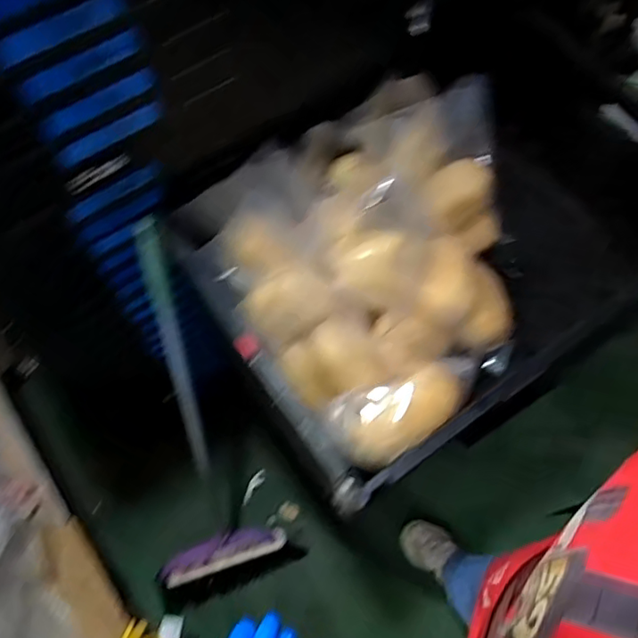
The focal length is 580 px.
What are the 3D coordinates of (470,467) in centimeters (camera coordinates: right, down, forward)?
(31.9, 31.3, 123.3)

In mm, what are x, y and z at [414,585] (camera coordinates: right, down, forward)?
(193, 538, 1178)

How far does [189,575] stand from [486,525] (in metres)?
0.622

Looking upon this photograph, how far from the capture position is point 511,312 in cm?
77.5

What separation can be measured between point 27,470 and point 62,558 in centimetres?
18.2

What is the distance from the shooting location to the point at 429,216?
2.456 feet

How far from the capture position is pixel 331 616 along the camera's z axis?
1192 mm

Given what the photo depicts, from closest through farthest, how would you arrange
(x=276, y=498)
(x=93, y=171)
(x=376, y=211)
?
(x=93, y=171) < (x=376, y=211) < (x=276, y=498)

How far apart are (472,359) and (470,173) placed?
0.248 m

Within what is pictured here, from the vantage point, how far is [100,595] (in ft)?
3.307

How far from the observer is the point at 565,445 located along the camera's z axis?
4.135 feet

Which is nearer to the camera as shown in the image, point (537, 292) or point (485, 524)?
point (537, 292)

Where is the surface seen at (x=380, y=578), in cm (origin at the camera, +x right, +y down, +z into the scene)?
(12.6, 52.9, 119.1)

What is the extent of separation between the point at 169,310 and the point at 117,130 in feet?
0.909

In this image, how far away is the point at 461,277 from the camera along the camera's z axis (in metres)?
0.751

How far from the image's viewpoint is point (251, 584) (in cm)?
119.3

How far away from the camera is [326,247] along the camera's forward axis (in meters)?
0.700

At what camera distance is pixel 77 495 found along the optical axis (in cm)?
130.0

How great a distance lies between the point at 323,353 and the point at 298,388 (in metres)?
0.055

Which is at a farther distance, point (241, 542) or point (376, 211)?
point (241, 542)

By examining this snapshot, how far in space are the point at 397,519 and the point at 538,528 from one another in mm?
297

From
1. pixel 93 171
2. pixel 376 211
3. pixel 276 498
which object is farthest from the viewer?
pixel 276 498

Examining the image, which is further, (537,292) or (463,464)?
(463,464)
